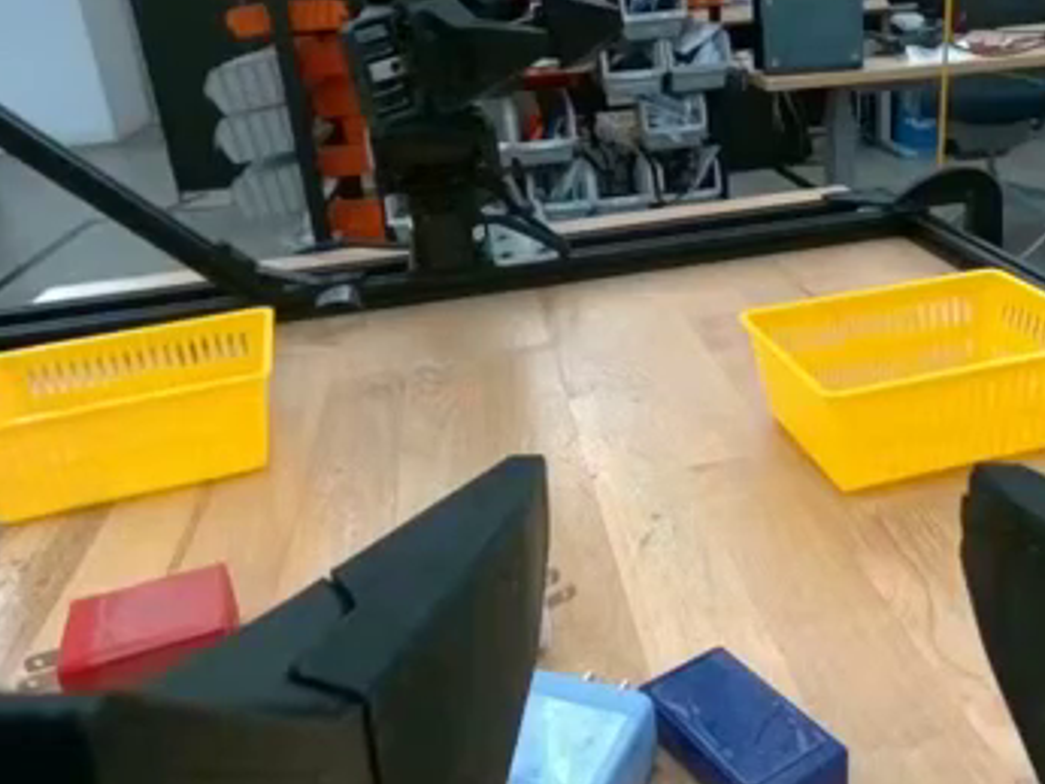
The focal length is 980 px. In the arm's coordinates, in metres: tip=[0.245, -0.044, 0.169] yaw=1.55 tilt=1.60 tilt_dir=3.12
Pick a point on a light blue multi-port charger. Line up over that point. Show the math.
Light blue multi-port charger: pixel (586, 740)
Going straight down, the gripper lands: below the picture
Gap right in the picture ≈ -0.044 m
Gap up in the picture ≈ 0.129 m
Picture right, in the arm's axes = (cos(yaw), sin(yaw)) = (cos(1.55), sin(1.55)) = (0.021, 1.000)
Picture up, in the arm's axes = (-sin(yaw), cos(yaw)) = (-1.000, 0.021)
Move = gap right × picture right + gap up × picture up = -0.044 × (0.021, 1.000) + 0.129 × (-1.000, 0.021) = (-0.130, -0.041) m
Goal = tip + move = (0.245, -0.044) + (-0.130, -0.041) = (0.115, -0.085) m
Length of the move = √((-0.130)² + (-0.041)²) = 0.136 m
Lined up to begin with (within 0.02 m)? 0.136 ≥ 0.02, so no
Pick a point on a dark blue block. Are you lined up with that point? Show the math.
Dark blue block: pixel (755, 749)
Going straight down, the gripper lands: below the picture
Gap right in the picture ≈ 0.004 m
Gap up in the picture ≈ 0.131 m
Picture right, in the arm's axes = (cos(yaw), sin(yaw)) = (cos(1.55), sin(1.55)) = (0.021, 1.000)
Picture up, in the arm's axes = (-sin(yaw), cos(yaw)) = (-1.000, 0.021)
Move = gap right × picture right + gap up × picture up = 0.004 × (0.021, 1.000) + 0.131 × (-1.000, 0.021) = (-0.131, 0.007) m
Goal = tip + move = (0.245, -0.044) + (-0.131, 0.007) = (0.114, -0.037) m
Length of the move = √((-0.131)² + 0.007²) = 0.131 m
Lined up (within 0.02 m)? 0.131 ≥ 0.02, so no
